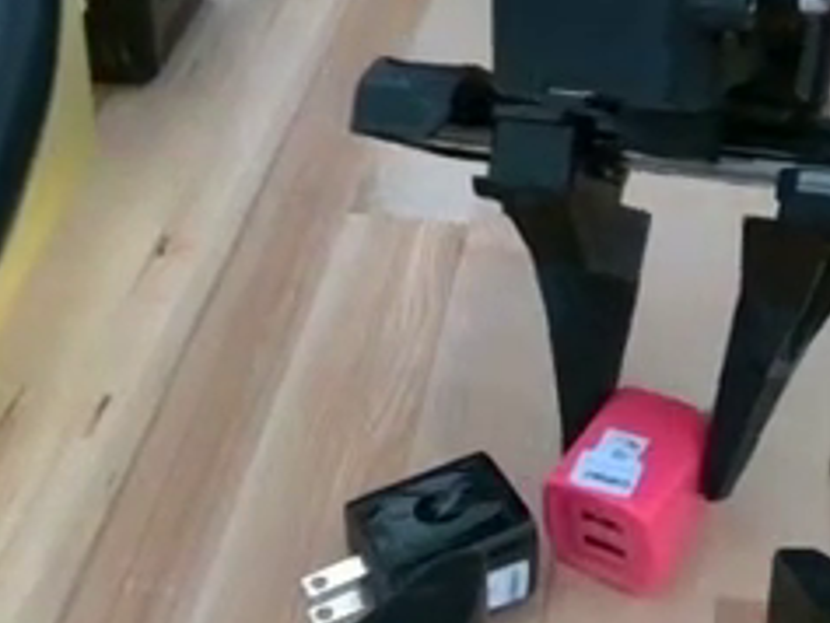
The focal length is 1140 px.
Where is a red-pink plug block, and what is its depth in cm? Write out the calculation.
Position in the image: (625, 505)
Opposite edges: (592, 572), (672, 400)
Size in pixels = sqrt((672 - 592)^2 + (572 - 400)^2) = 190 px
True size: about 4.8 cm
Distance from the camera = focal length * true size / size in pixels = 1140 * 4.8 / 190 = 28.8 cm
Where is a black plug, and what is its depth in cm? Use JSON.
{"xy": [446, 516], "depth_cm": 27.1}
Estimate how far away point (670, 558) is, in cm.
28.7
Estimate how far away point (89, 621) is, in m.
0.28
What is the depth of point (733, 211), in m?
0.41
